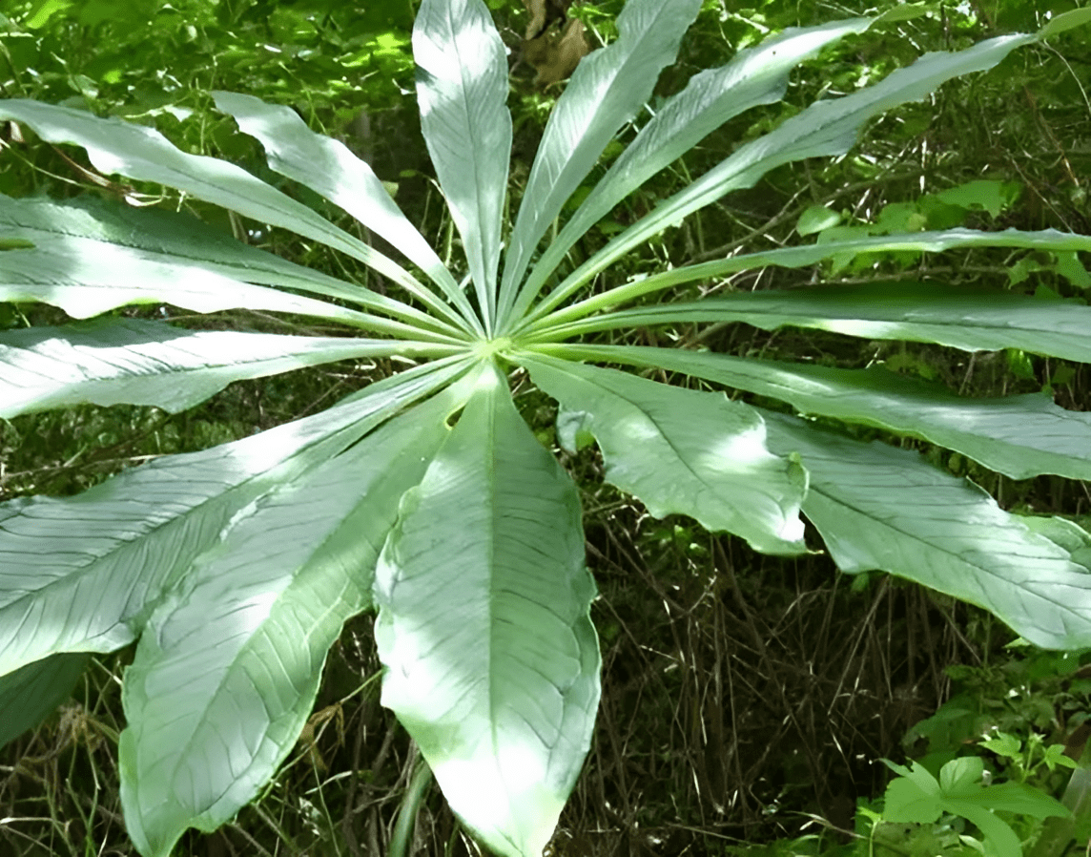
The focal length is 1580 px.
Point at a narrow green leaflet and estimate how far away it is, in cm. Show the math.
Pixel: (801, 143)
Endpoints: (552, 297), (1033, 35)
Apparent size = √((1033 - 552)² + (297 - 35)²) = 548 px
True size ≈ 17.0 cm
Distance = focal length · true size / apparent size = 1580 · 17.0 / 548 = 49.0 cm
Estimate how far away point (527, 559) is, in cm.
36.3
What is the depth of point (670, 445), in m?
0.376
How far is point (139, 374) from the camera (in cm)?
42.7
